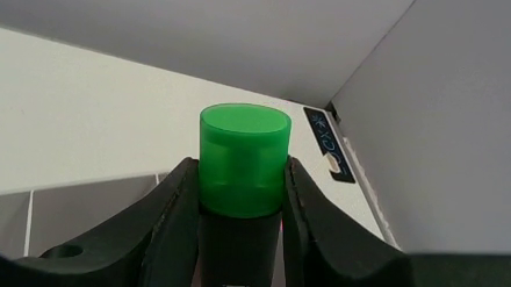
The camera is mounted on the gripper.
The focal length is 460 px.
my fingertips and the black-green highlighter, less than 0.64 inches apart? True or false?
false
